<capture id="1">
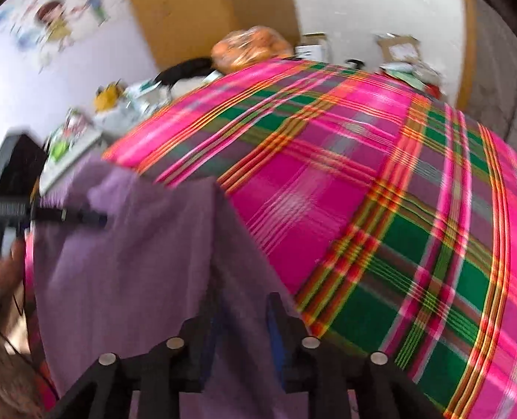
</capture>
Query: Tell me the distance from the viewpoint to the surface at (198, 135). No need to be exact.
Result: 12 inches.
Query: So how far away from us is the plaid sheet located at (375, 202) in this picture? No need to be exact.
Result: 7 inches.
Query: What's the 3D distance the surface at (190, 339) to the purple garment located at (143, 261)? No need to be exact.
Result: 5 inches.
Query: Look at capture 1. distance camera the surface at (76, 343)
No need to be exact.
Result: 5 inches.
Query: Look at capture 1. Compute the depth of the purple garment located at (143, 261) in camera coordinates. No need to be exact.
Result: 7 inches.
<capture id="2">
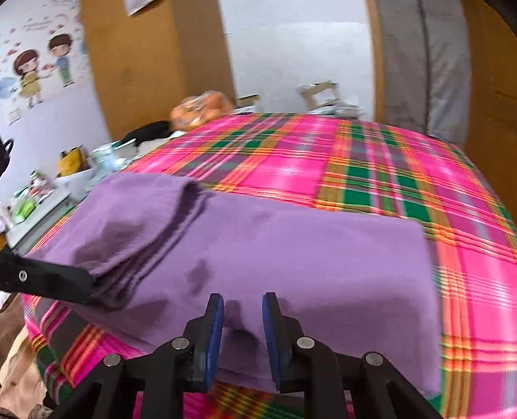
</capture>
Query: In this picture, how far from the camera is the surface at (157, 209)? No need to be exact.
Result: 8 inches.
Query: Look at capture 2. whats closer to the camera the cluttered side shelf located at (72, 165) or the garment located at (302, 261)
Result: The garment.
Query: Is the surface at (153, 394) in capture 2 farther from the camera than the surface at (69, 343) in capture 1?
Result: No.
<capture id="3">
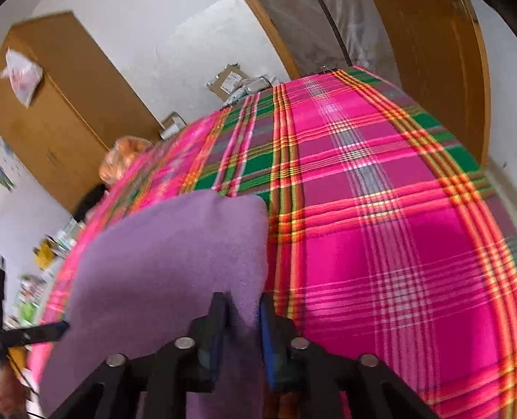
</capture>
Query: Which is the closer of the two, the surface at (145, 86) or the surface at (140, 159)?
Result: The surface at (140, 159).
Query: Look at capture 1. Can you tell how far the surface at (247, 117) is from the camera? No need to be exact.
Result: 12 inches.
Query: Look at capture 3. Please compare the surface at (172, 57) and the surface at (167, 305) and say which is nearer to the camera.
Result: The surface at (167, 305).
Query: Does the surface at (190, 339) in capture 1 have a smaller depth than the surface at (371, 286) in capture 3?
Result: Yes.
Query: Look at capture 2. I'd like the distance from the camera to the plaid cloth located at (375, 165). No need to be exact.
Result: 13 inches.
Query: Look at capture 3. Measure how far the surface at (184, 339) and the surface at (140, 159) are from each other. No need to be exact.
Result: 27 inches.
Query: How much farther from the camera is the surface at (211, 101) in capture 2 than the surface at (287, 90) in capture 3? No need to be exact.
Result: 17 inches.
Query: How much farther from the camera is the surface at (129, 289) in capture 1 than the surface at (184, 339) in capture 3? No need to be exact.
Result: 3 inches.
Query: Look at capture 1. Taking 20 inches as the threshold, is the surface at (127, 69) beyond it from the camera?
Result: Yes.
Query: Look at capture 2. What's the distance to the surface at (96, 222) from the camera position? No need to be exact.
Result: 9 inches.
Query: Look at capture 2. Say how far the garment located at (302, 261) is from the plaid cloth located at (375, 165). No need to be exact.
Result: 10 inches.
